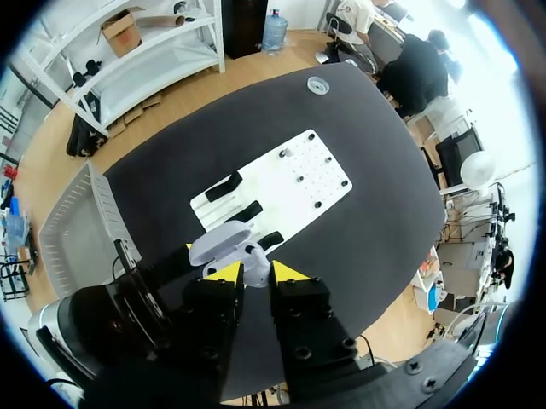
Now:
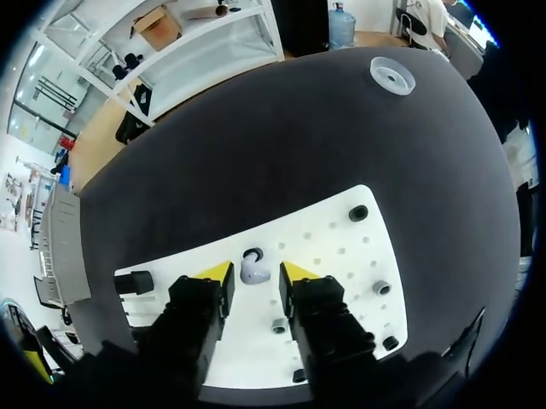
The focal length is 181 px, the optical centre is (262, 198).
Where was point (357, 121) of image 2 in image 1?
[303, 108]
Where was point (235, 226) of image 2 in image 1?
[268, 149]
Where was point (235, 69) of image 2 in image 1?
[182, 73]
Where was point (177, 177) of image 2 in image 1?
[230, 135]
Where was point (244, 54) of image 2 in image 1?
[188, 58]
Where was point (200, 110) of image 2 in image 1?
[229, 104]
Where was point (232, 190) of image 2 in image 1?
[262, 136]
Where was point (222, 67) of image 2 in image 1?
[169, 72]
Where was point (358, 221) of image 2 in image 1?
[311, 141]
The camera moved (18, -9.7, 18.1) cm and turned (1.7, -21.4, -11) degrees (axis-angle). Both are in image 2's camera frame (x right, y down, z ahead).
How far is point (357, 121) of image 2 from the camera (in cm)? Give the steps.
Match in image 1: (303, 108)
Lens distortion: too large to triangulate
Depth by eye ≈ 14.2 cm
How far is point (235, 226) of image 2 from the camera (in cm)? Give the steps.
Match in image 1: (268, 149)
Lens distortion: small
Corrected for the turn = (268, 149) rotated by (-1.7, 21.4, 11) degrees = (349, 159)
Disparity in x = 349 - 235 = 114 px
Pixels from centre = 349 - 262 = 87 px
Depth = (focal length * move right - pixels from centre * move ahead) / disparity = (181 * 18 - 87 * 18.1) / 114 = (3258 - 1574.7) / 114 = 1683.3 / 114 = 14.8 cm
